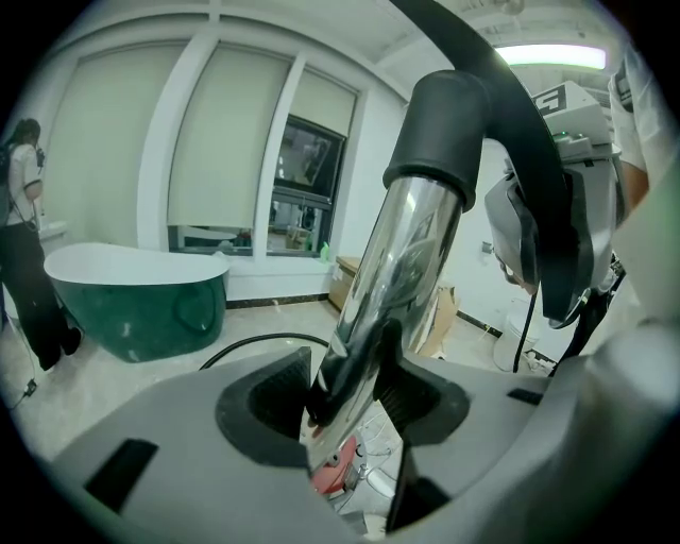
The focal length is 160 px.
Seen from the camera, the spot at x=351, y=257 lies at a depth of 1.7 meters.
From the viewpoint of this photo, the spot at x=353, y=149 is 1.5 meters away.
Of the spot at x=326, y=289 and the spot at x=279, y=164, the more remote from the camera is the spot at x=326, y=289.
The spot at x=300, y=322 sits 1.3 meters from the camera.
